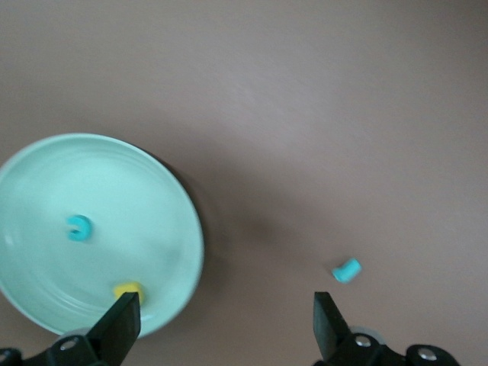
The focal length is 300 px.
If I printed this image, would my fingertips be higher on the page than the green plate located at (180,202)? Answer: Nope.
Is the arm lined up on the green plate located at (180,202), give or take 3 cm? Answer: Nope.
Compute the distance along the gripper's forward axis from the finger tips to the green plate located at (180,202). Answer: 10.4 cm.
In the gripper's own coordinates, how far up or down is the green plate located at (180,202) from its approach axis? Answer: Up 3.9 cm.
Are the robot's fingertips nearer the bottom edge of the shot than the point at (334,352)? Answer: Nope.
